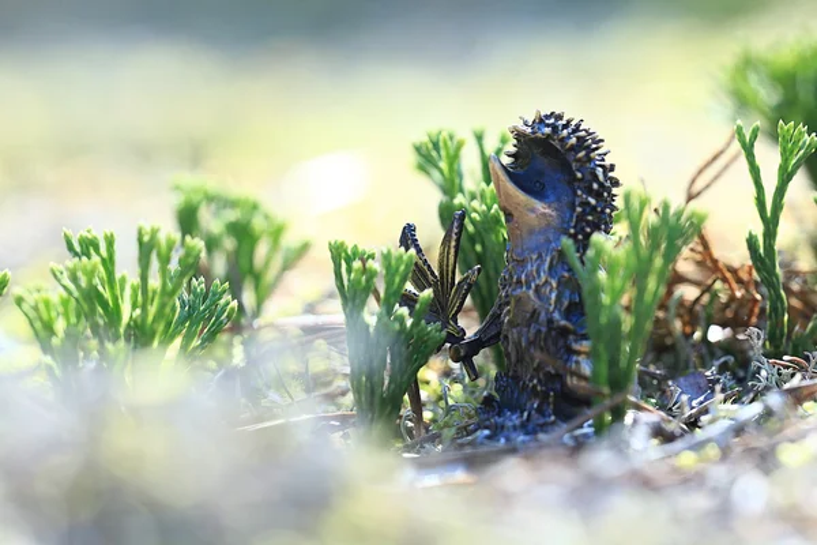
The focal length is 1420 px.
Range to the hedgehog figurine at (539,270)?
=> 35.7 cm
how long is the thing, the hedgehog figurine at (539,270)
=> 8.0 cm
